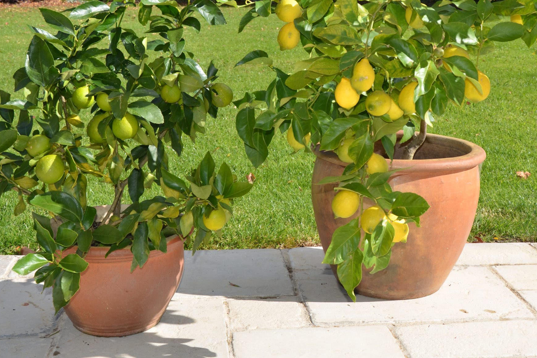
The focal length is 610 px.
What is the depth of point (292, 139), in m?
1.979
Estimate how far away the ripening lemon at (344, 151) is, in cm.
181.1
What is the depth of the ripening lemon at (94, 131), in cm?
207.8
